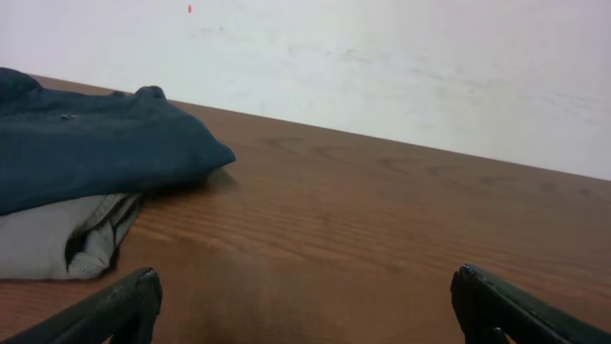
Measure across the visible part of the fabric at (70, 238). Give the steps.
True size ≈ 6.2 cm
Edges: (70, 201), (70, 278)
Size in pixels = 278 − 201 = 77 px
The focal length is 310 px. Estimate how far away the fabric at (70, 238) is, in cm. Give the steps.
Depth = focal length × true size / size in pixels = 310 × 6.2 / 77 = 25.0 cm
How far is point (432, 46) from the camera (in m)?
0.534
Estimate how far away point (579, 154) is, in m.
0.649
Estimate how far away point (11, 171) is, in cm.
23.1
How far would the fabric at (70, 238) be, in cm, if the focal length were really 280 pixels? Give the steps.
Depth = focal length × true size / size in pixels = 280 × 6.2 / 77 = 22.5 cm
